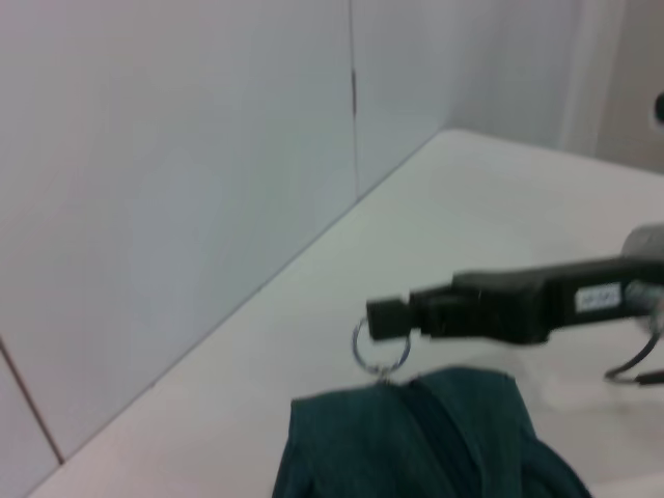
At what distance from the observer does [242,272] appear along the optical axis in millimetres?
560

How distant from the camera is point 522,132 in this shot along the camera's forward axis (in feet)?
3.547

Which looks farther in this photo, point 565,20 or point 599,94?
point 599,94

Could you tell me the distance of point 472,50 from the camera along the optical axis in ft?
2.616

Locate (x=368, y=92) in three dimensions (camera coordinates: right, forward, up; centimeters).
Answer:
(4.3, 62.9, 15.9)

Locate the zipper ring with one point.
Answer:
(376,352)

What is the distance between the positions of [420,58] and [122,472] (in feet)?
1.656

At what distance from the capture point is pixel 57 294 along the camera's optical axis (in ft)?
1.320

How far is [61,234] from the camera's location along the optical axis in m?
0.390

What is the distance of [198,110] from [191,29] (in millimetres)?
55

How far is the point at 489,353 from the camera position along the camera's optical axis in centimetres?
51.5

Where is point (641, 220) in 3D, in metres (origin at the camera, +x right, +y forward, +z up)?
(0.319, 0.645, 0.032)

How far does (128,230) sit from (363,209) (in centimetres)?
31.2

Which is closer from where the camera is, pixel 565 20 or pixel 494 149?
pixel 494 149

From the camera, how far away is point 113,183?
408 millimetres

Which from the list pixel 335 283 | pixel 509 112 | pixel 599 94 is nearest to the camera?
pixel 335 283

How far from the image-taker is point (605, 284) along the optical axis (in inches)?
14.27

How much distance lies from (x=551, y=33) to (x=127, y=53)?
0.833m
